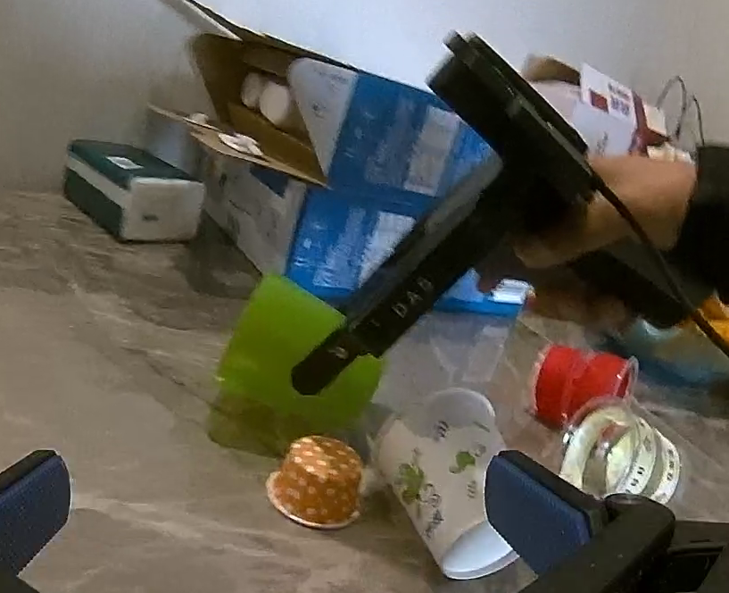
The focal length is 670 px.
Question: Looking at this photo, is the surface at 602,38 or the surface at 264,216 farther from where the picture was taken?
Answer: I'd go with the surface at 602,38.

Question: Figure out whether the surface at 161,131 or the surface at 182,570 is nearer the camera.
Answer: The surface at 182,570 is nearer the lens.

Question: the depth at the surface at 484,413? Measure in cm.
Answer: Close to 34.6 cm.

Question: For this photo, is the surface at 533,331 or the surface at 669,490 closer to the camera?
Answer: The surface at 669,490 is nearer the lens.

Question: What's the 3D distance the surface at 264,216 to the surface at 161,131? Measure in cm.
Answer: I get 19.5 cm.

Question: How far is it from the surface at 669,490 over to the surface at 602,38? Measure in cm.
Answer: Somewhere around 88.6 cm.

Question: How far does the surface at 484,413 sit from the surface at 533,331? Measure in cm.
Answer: My estimate is 39.6 cm.

